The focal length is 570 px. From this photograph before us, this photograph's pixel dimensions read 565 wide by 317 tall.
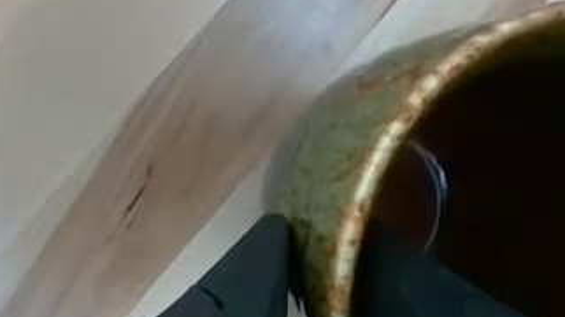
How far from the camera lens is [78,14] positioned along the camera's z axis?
177 millimetres

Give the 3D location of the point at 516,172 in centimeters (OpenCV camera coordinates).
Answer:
(7.0, 0.4, 17.2)

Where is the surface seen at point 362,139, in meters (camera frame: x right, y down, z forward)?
(0.013, -0.003, 0.090)

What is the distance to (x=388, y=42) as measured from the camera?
0.204m

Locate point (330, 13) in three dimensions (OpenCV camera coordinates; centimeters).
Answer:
(1.7, -5.1, 19.8)

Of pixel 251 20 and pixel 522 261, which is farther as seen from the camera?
pixel 251 20

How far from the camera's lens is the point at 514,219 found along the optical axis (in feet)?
0.572

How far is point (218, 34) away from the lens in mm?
189

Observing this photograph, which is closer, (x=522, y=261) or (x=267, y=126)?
(x=522, y=261)

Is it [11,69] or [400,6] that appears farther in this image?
[400,6]

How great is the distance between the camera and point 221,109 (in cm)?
19.1

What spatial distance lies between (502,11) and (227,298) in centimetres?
18.4

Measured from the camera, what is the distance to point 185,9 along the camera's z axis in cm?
18.5

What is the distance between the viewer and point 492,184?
0.179 m

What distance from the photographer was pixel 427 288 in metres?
0.075

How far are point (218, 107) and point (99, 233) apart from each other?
0.186ft

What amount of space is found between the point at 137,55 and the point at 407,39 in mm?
96

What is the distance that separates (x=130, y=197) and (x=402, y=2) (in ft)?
0.384

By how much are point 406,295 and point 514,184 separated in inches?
4.50

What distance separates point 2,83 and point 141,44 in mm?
44

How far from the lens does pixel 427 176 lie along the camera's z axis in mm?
187
